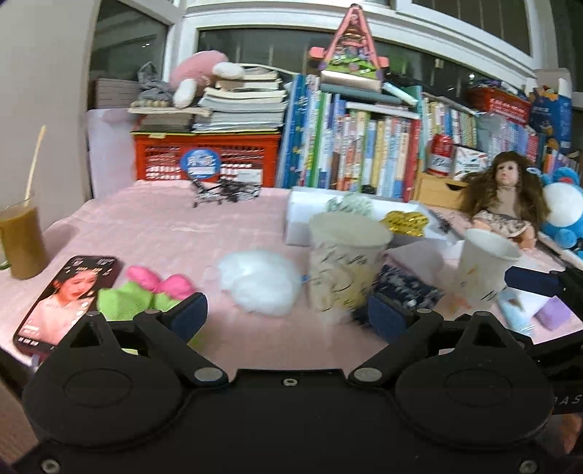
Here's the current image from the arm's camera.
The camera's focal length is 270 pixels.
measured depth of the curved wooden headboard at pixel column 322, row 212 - no curved wooden headboard visible
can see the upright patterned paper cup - 1
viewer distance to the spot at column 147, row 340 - 7.3cm
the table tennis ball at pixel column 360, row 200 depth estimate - no table tennis ball in this image
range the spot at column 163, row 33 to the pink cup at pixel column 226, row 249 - not in view
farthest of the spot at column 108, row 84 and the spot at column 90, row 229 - the spot at column 108, row 84
